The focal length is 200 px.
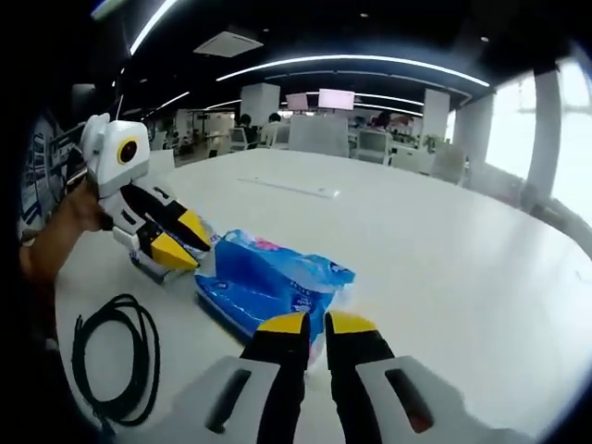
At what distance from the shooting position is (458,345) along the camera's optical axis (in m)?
0.12

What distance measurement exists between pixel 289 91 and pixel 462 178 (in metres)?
4.96

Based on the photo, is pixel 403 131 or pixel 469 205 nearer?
pixel 469 205

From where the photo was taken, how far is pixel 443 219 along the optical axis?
1.242ft

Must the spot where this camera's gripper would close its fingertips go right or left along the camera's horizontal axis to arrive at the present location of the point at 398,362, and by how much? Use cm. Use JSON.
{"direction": "right", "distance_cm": 2.0}

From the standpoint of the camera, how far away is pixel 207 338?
0.13 metres

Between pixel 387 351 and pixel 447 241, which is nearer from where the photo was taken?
pixel 387 351

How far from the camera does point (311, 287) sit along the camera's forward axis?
5.40 inches

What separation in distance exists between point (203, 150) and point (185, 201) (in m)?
5.30

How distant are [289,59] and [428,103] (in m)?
3.60

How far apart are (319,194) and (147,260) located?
1.210ft

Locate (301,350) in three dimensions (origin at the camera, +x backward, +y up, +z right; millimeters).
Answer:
(-70, -52, -5)

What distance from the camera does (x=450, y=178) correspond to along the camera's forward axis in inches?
76.17

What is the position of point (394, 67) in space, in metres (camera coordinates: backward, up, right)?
(-2.998, 3.539, 1.822)

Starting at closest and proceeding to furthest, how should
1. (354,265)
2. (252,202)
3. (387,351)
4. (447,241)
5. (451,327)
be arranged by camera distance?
(387,351) < (451,327) < (354,265) < (447,241) < (252,202)

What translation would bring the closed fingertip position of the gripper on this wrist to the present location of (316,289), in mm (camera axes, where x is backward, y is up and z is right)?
(-7, 10, -8)

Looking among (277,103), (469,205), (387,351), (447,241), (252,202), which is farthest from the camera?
(277,103)

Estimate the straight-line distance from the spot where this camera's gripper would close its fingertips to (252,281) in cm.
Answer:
7.0

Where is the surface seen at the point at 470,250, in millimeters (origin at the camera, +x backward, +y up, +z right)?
(-273, -45, 291)

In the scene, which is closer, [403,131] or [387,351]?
[387,351]

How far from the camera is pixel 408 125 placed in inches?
171.02

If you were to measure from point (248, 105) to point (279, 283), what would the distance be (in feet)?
19.06

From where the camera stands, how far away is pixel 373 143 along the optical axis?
2351mm

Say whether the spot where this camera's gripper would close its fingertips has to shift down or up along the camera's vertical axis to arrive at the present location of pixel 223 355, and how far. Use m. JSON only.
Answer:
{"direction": "down", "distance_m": 0.050}

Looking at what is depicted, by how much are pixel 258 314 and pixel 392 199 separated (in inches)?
16.89

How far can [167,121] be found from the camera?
3.71 m

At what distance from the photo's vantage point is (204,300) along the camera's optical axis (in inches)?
6.64
